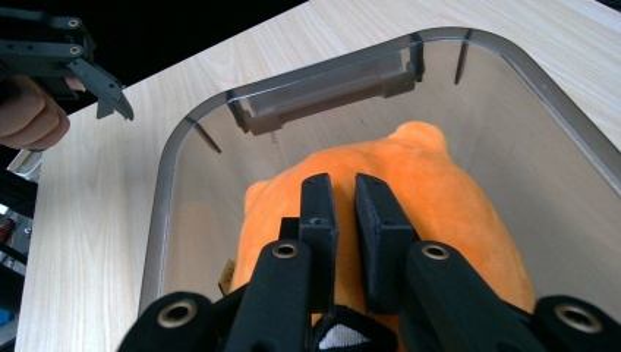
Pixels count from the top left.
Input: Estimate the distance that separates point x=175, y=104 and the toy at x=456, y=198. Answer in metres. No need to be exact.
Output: 0.35
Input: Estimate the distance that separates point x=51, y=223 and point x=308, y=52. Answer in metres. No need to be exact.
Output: 0.33
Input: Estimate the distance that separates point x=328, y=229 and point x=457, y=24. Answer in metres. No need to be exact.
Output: 0.35
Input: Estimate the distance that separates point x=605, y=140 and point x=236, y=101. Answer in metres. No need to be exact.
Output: 0.15
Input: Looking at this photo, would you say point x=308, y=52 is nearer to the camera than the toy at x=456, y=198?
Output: no
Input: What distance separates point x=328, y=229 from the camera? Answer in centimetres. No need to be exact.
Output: 8
